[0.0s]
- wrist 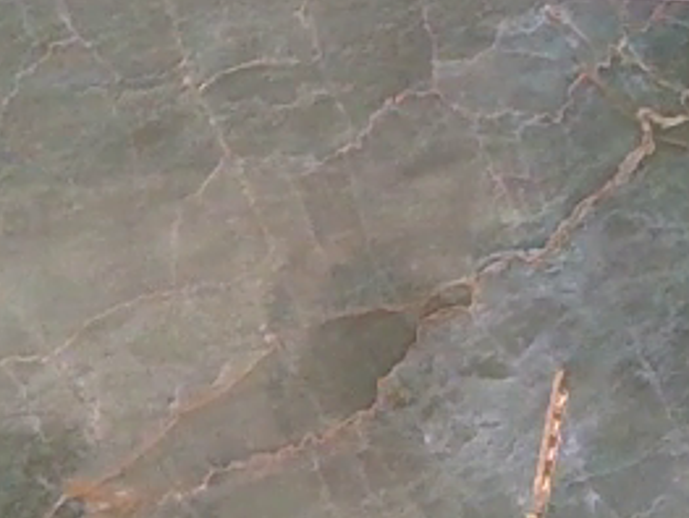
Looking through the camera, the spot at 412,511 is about 171 mm away.
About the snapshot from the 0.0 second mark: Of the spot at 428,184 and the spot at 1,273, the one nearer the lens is the spot at 1,273.
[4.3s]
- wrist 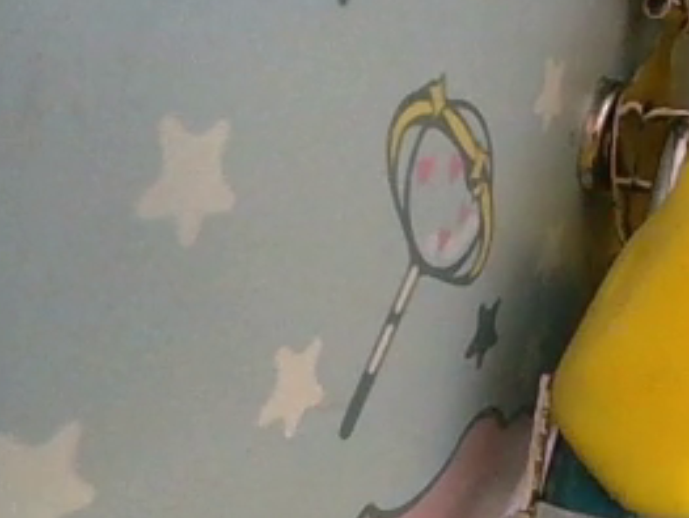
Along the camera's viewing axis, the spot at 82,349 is 55 mm out.
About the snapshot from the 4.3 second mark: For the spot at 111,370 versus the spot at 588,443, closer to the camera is the spot at 111,370.
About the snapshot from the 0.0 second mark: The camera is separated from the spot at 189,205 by 170 mm.
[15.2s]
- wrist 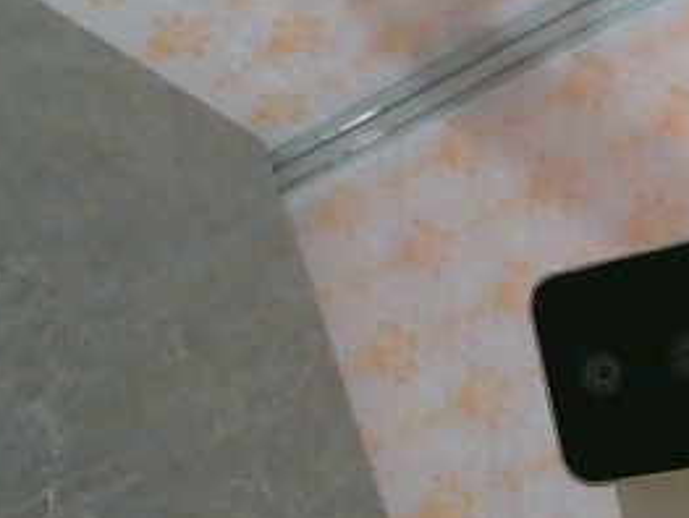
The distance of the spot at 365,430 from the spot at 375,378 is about 45 mm.
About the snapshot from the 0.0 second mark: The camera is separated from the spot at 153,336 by 164 mm.
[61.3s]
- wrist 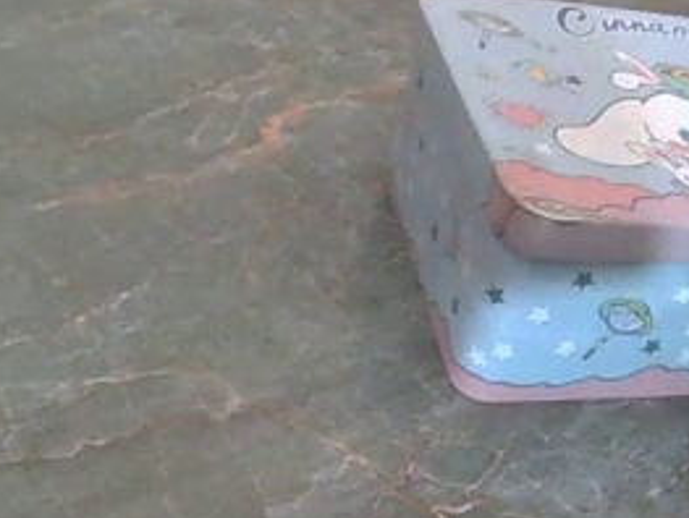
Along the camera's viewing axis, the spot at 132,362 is 304 mm out.
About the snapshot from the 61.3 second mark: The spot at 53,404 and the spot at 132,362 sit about 25 mm from each other.
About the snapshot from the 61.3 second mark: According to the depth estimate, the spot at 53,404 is 289 mm from the camera.
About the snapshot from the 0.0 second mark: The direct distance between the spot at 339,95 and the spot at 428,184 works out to 22 mm.
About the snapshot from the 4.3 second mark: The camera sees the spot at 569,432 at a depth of 97 mm.
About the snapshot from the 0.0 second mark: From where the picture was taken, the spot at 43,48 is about 168 mm away.
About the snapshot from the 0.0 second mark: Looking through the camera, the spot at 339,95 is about 182 mm away.
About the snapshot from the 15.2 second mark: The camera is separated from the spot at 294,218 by 965 mm.
